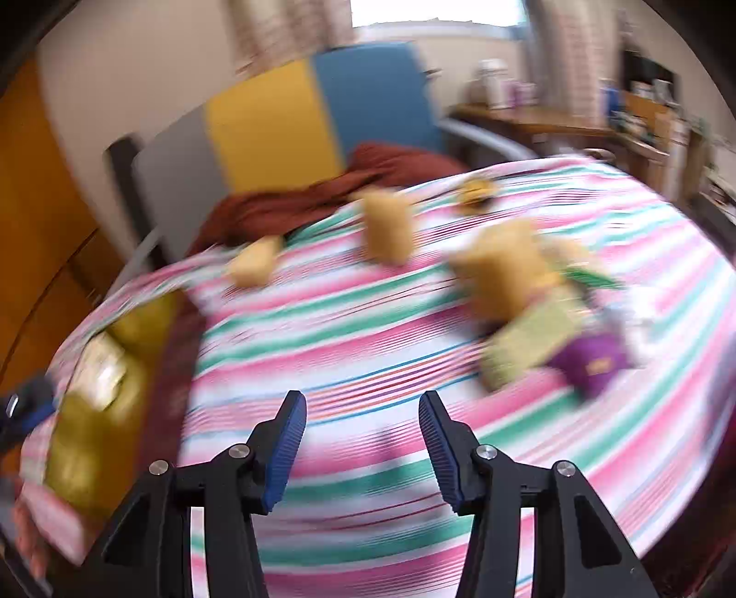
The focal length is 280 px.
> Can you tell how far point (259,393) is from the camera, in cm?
That's 22.3 cm.
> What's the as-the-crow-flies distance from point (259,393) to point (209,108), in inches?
Close to 39.8 in.
